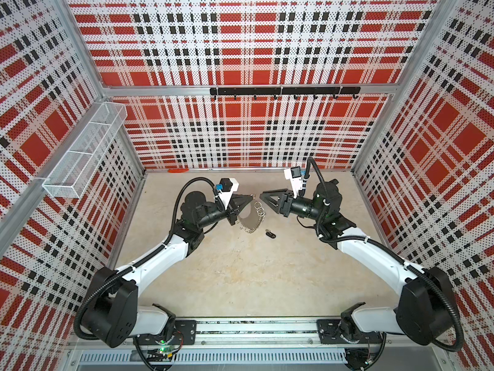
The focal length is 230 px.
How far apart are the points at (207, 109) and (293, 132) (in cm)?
43.3
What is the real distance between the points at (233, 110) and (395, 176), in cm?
75.9
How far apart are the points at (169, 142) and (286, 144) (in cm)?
61.1
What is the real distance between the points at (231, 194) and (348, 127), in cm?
77.2
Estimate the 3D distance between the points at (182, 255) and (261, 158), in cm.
81.8
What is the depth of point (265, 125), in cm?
109.3
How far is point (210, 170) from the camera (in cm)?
130.4
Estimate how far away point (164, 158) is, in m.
1.244
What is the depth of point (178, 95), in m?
0.966
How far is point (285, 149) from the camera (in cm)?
121.8
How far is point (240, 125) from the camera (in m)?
1.095
